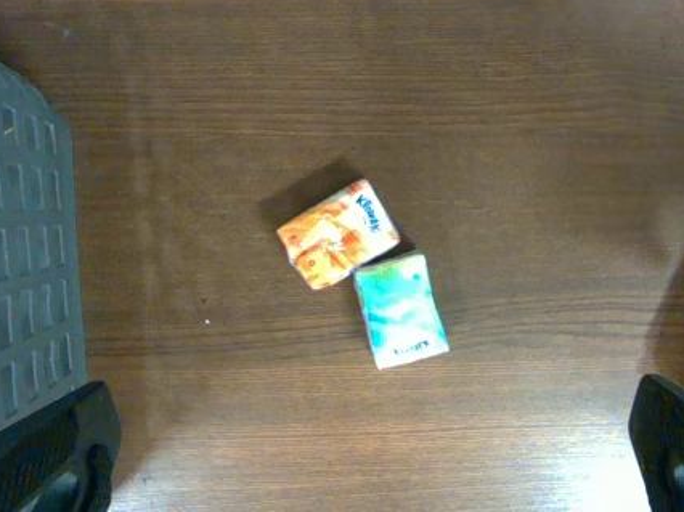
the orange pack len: 7.5 centimeters
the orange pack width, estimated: 5.3 centimeters
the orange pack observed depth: 37.2 centimeters
